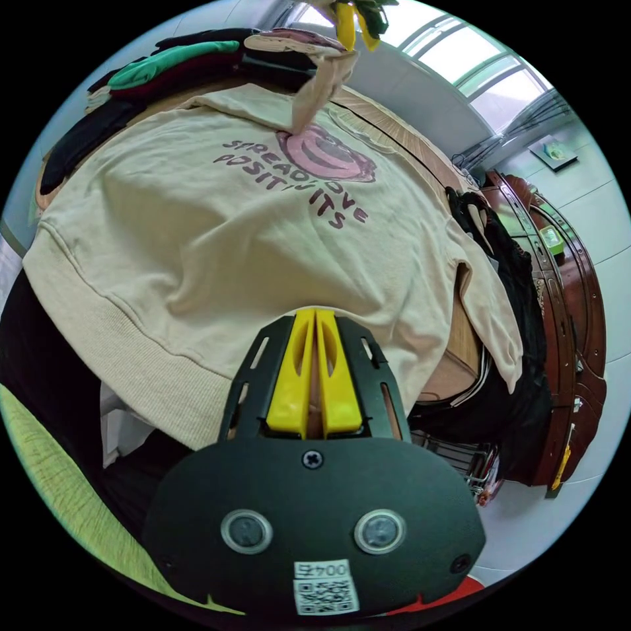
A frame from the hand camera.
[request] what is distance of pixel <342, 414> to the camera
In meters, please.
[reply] 0.062 m
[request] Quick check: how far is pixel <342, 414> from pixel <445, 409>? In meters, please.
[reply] 0.459 m
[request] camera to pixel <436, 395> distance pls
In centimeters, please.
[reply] 33.1 cm
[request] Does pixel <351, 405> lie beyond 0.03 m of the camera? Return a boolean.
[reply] true
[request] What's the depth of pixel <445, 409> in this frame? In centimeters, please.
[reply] 34.6 cm
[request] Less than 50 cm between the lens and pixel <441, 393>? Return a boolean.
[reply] true
